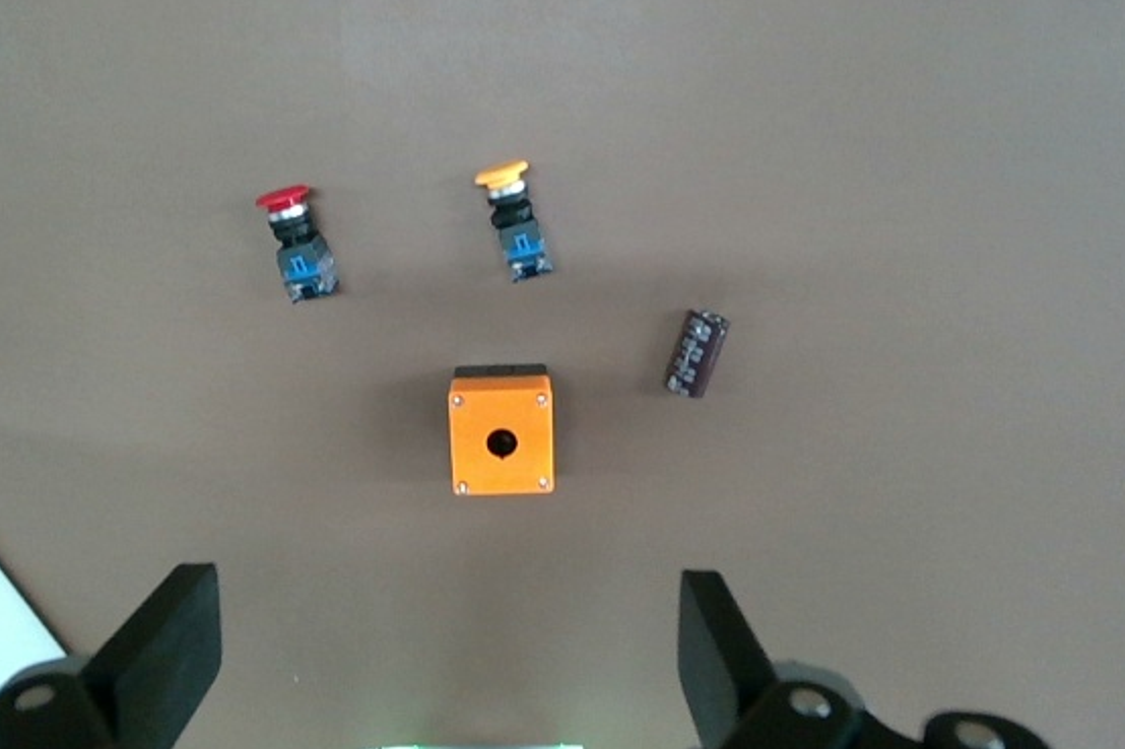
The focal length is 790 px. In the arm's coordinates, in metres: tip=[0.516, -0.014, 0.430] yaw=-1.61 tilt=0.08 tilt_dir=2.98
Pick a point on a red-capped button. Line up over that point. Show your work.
Red-capped button: pixel (289, 197)
Going straight down, the gripper lands at: (493, 271)
Error right in the picture: about -0.140 m
Error up in the picture: about 0.059 m
Picture right, in the arm's axes = (cos(yaw), sin(yaw)) = (cos(-1.61), sin(-1.61)) = (-0.039, -0.999)
Picture up, in the arm's axes = (-sin(yaw), cos(yaw)) = (0.999, -0.039)
Move = error right * picture right + error up * picture up = -0.140 * (-0.039, -0.999) + 0.059 * (0.999, -0.039) = (0.064, 0.138) m
Goal = tip + move = (0.516, -0.014) + (0.064, 0.138) = (0.580, 0.124) m
Distance to move = sqrt(0.064^2 + 0.138^2) = 0.152 m
Lined up before moving (within 0.02 m)? 0.152 >= 0.02, so no
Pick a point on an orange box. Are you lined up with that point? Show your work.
Orange box: pixel (500, 402)
Going straight down, the gripper lands at: (493, 271)
Error right in the picture: about 0.004 m
Error up in the picture: about -0.084 m
Picture right, in the arm's axes = (cos(yaw), sin(yaw)) = (cos(-1.61), sin(-1.61)) = (-0.039, -0.999)
Picture up, in the arm's axes = (-sin(yaw), cos(yaw)) = (0.999, -0.039)
Move = error right * picture right + error up * picture up = 0.004 * (-0.039, -0.999) + (-0.084) * (0.999, -0.039) = (-0.084, -0.001) m
Goal = tip + move = (0.516, -0.014) + (-0.084, -0.001) = (0.432, -0.015) m
Distance to move = sqrt((-0.084)^2 + (-0.001)^2) = 0.084 m
Lined up (within 0.02 m)? 0.084 >= 0.02, so no
